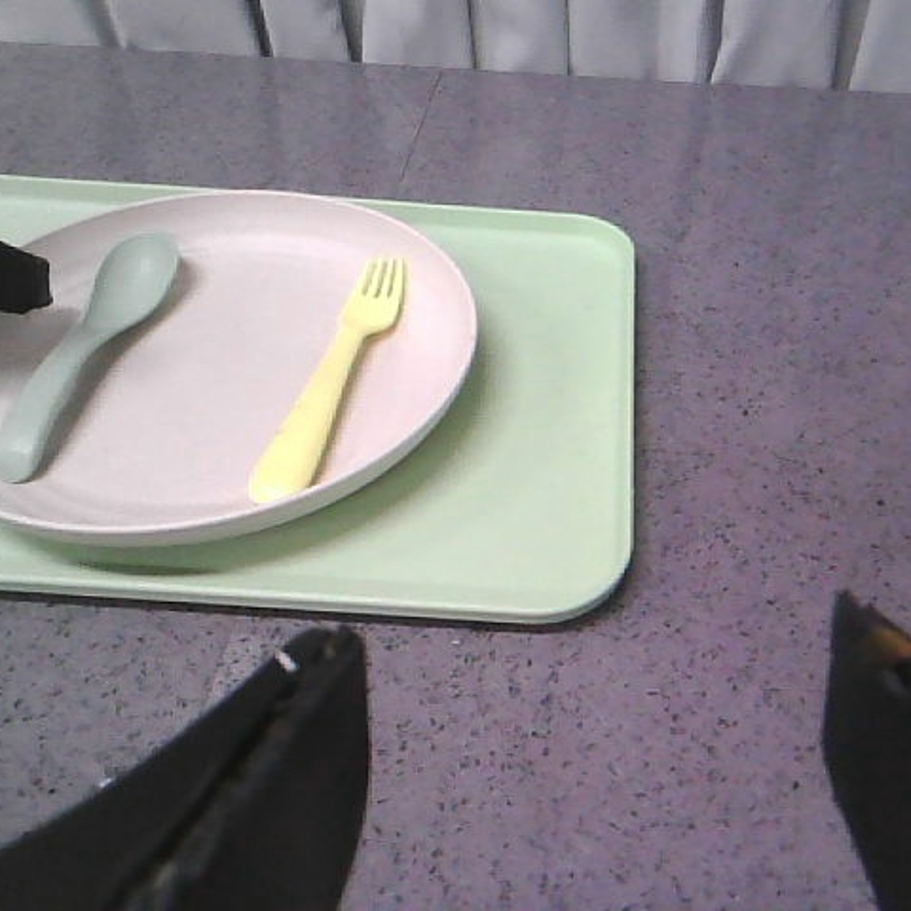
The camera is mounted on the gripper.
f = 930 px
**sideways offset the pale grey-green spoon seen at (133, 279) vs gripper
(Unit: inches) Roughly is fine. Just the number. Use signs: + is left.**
8

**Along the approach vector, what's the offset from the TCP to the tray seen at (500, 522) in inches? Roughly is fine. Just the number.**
9

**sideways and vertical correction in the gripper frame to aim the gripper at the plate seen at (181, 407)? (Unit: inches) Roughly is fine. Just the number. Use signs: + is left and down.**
(7, 2)

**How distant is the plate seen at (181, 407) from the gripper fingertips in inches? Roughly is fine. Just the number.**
13

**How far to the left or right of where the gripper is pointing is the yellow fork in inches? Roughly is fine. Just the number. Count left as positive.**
4

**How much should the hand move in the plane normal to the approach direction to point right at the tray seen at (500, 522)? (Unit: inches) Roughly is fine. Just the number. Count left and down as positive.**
(1, 3)

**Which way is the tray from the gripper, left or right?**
left

